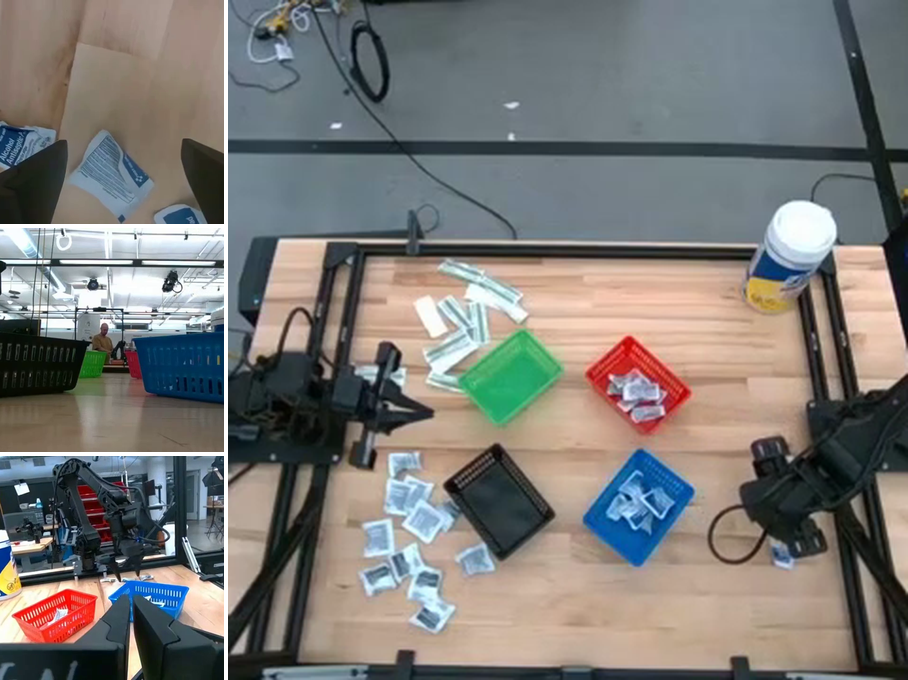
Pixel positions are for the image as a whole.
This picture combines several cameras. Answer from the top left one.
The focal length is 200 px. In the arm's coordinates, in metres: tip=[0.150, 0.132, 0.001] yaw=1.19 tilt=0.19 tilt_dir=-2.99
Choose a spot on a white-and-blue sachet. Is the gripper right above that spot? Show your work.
White-and-blue sachet: pixel (110, 175)
Spot straight below the gripper: (127, 138)
Gap right in the picture ≈ -0.011 m
Gap up in the picture ≈ -0.025 m
Picture right, in the arm's axes = (cos(yaw), sin(yaw)) = (cos(1.19), sin(1.19)) = (0.372, 0.928)
Picture up, in the arm's axes = (-sin(yaw), cos(yaw)) = (-0.928, 0.372)
Move = gap right × picture right + gap up × picture up = -0.011 × (0.372, 0.928) + (-0.025) × (-0.928, 0.372) = (0.019, -0.020) m
New position = tip + move = (0.150, 0.132) + (0.019, -0.020) = (0.169, 0.112) m
Distance to move = √(0.019² + (-0.020)²) = 0.028 m
Lined up (within 0.02 m)? 0.028 ≥ 0.02, so no
